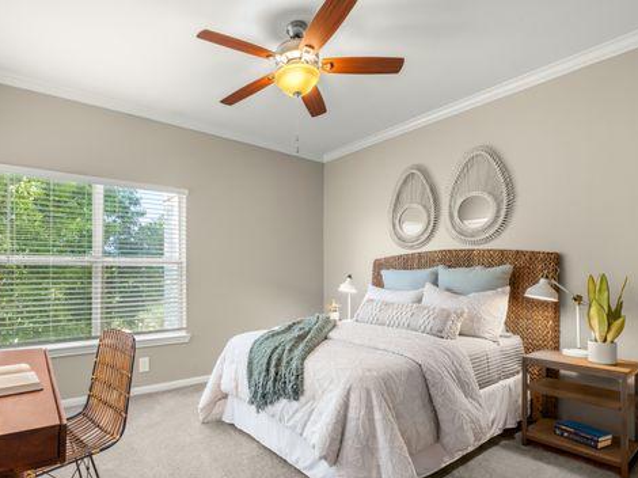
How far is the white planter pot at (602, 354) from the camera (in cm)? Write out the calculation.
Opposite edges: (587, 352), (617, 352)
True size ≈ 17.8 cm
Size in the image = 617 - 587 = 30 px
Focal length ≈ 390 px
Depth = focal length · true size / size in the image = 390 · 17.8 / 30 = 231.4 cm
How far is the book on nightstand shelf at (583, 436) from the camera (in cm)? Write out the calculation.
Opposite edges: (554, 424), (612, 444)
True size ≈ 38.4 cm
Size in the image = √((612 - 554)² + (444 - 424)²) = 61 px
Depth = focal length · true size / size in the image = 390 · 38.4 / 61 = 245.5 cm
